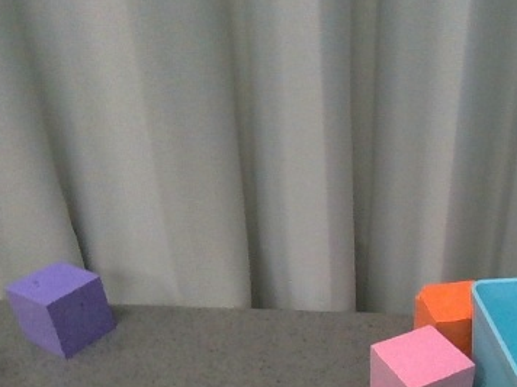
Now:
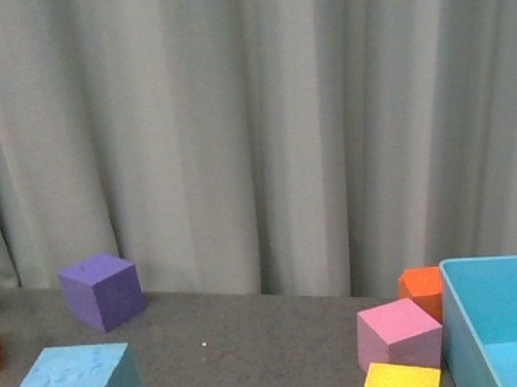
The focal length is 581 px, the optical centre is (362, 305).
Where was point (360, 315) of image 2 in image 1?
[374, 348]
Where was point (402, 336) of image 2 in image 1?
[428, 380]
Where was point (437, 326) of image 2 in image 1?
[469, 364]
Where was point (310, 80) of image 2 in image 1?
[312, 56]
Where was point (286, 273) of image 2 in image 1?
[281, 283]
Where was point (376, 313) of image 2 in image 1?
[394, 347]
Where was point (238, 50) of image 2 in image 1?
[224, 17]
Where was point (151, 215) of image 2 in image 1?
[121, 216]
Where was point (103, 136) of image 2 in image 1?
[60, 122]
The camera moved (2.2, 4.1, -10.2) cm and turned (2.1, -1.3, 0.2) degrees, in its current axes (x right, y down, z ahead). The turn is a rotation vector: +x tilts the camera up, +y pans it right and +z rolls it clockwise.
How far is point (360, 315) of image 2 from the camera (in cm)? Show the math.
Match in image 1: (374, 348)
Lens distortion: small
Corrected for the turn = (374, 348) rotated by (-2.1, 1.3, -0.2) degrees = (387, 369)
Parallax in y = 369 - 315 = 54 px
Pixels from centre = 369 - 305 = 64 px
Depth = (focal length × move down - pixels from centre × move ahead) / parallax = (581 × 4.1 - 64 × (-10.2)) / 54 = (2382.1 - (-652.8)) / 54 = 3034.9 / 54 = 56.2 cm
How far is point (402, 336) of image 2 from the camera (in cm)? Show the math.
Match in image 1: (428, 380)
Lens distortion: small
Corrected for the turn = (428, 380) rotated by (-2.1, 1.3, -0.2) degrees = (442, 402)
Parallax in y = 402 - 336 = 66 px
Pixels from centre = 402 - 305 = 97 px
Depth = (focal length × move down - pixels from centre × move ahead) / parallax = (581 × 4.1 - 97 × (-10.2)) / 66 = (2382.1 - (-989.4)) / 66 = 3371.5 / 66 = 51.1 cm
